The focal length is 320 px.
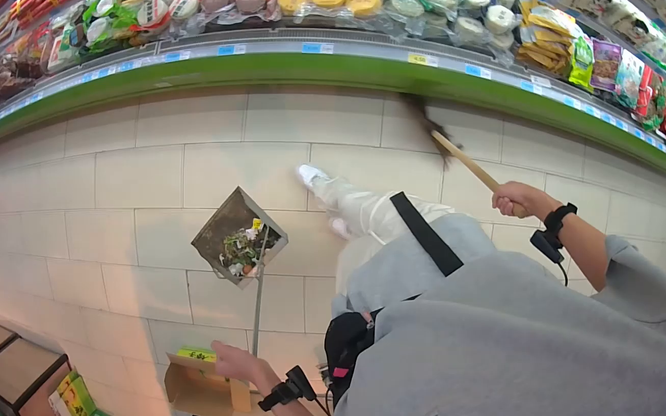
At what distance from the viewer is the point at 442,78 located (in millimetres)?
1134

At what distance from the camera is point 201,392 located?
1320 mm

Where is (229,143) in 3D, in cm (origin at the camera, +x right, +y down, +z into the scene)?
(-48.0, -30.6, 138.5)

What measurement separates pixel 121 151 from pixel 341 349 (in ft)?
5.223

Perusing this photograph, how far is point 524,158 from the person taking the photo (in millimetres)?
1365

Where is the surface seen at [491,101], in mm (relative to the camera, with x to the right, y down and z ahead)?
(671, -489, 1196)

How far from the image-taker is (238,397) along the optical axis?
1360mm

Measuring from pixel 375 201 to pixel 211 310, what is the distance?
1175 mm

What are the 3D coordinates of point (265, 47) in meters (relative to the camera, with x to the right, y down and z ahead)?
(-0.228, -0.519, 0.905)

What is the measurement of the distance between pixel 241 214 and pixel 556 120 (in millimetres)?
1449

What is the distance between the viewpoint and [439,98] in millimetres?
1247

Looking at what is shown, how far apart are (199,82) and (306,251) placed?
34.34 inches

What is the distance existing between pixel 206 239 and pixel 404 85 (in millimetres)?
967

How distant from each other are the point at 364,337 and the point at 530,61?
1129mm

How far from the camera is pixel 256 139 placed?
1.386 metres

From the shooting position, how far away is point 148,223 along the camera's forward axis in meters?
1.403

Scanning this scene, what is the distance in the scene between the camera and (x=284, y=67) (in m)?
1.120

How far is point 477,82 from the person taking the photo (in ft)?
3.681
